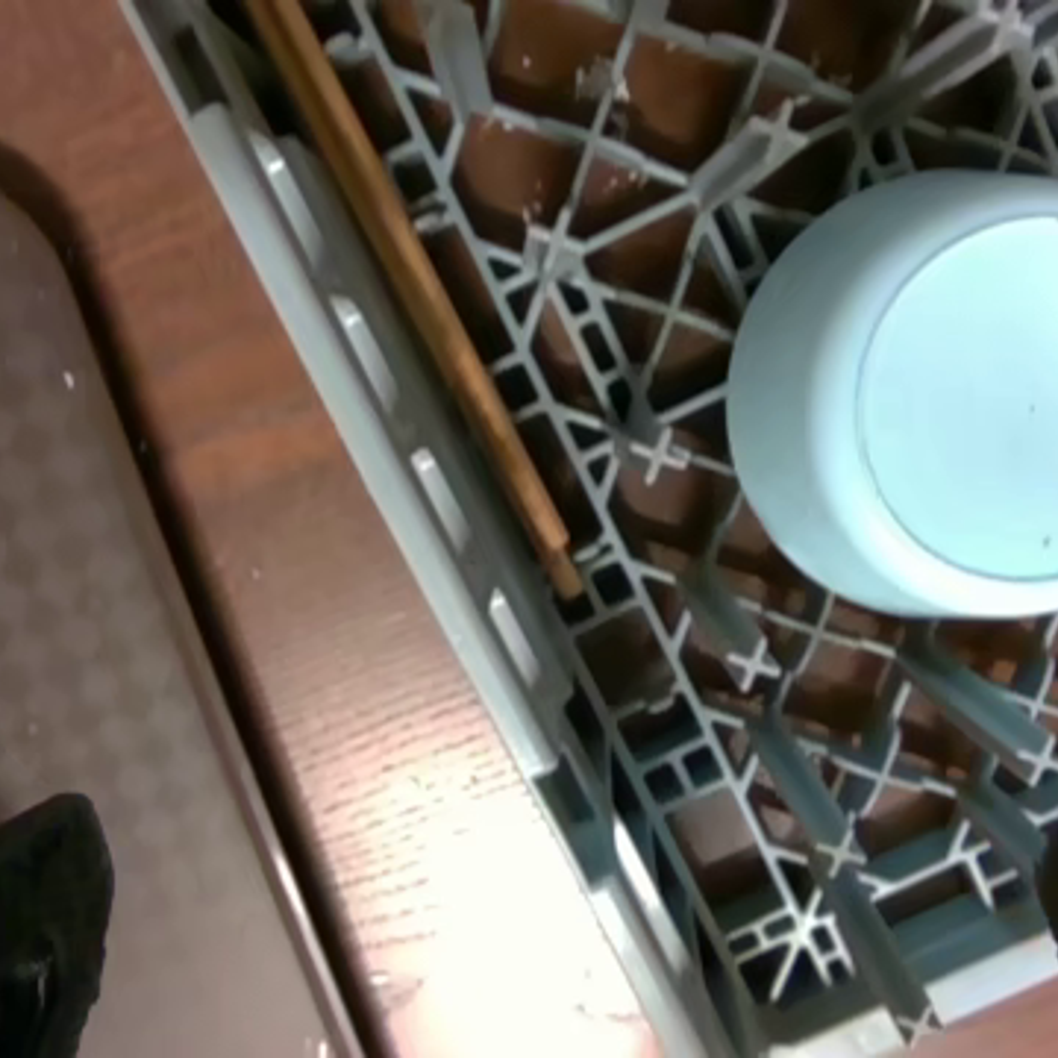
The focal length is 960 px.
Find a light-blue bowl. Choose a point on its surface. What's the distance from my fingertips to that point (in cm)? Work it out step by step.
Where the fingertips would meet: pixel (559, 875), depth ≈ 9.5 cm
Light-blue bowl: pixel (988, 389), depth ≈ 21.0 cm
Forward = object depth - fingertip depth = 21.0 - 9.5 = 11.5 cm
Right of the fingertips ≈ 9.4 cm
Down from the fingertips ≈ -6.5 cm
Straight-line distance = √(forward² + right² + down²) = √(11.5² + 9.4² + (-6.5)²) = 16.2 cm
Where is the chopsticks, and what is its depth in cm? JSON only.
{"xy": [412, 280], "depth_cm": 26.9}
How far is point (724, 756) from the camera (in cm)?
30.5
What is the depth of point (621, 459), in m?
0.290
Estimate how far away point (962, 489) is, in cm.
21.3
